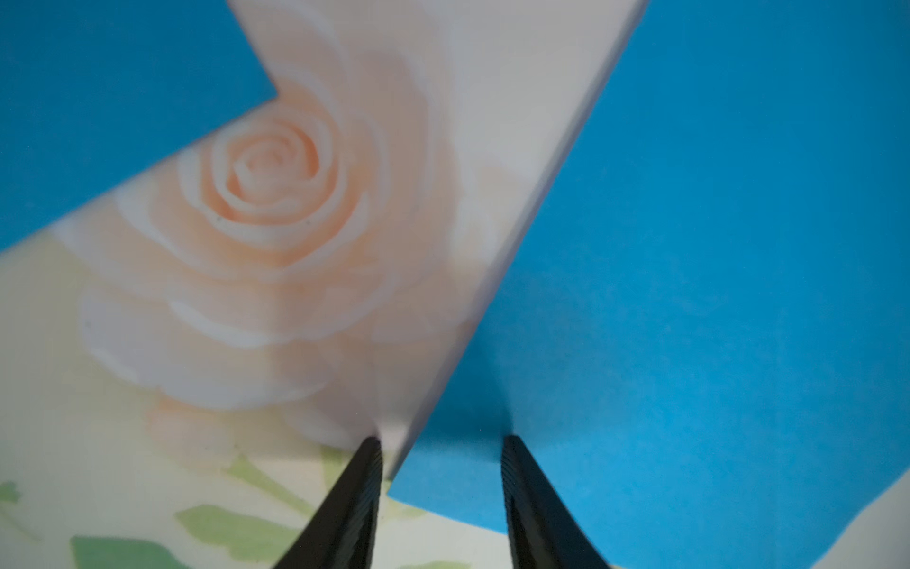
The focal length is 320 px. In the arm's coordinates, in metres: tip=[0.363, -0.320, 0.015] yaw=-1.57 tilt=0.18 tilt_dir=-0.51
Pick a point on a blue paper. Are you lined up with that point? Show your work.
Blue paper: pixel (690, 346)
Spot straight below the gripper: (446, 454)
Gap right in the image ≈ 0.070 m
Gap up in the image ≈ 0.031 m
Image right, in the arm's axes = (cos(yaw), sin(yaw)) = (cos(-1.57), sin(-1.57)) = (0.001, -1.000)
Image up, in the arm's axes = (-sin(yaw), cos(yaw)) = (1.000, 0.001)
Move = gap right × image right + gap up × image up = 0.070 × (0.001, -1.000) + 0.031 × (1.000, 0.001) = (0.031, -0.070) m
Target = tip + move = (0.363, -0.320) + (0.031, -0.070) = (0.394, -0.390) m
Distance to move = √(0.031² + (-0.070)²) = 0.077 m
Lined up (within 0.02 m)? 0.077 ≥ 0.02, so no
